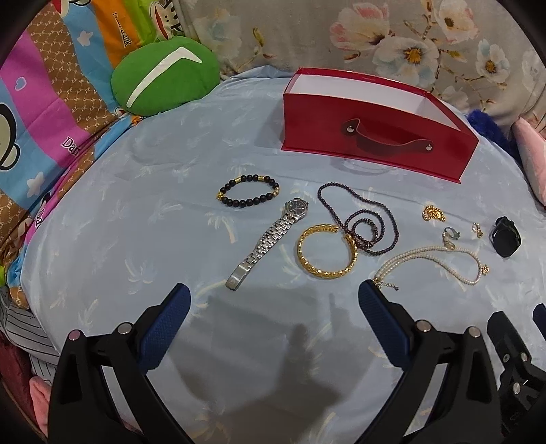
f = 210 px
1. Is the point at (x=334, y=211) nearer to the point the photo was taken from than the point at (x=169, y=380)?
No
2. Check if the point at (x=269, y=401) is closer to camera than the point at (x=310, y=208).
Yes
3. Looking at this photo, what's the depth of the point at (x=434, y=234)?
The distance between the lens and the point at (x=434, y=234) is 7.9 inches.
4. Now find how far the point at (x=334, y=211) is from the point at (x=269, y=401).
The distance from the point at (x=269, y=401) to the point at (x=334, y=211) is 7.9 inches.
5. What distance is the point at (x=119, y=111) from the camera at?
The camera sees the point at (x=119, y=111) at a depth of 17.7 inches.
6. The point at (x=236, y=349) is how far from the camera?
The point at (x=236, y=349) is at a depth of 5.8 inches.
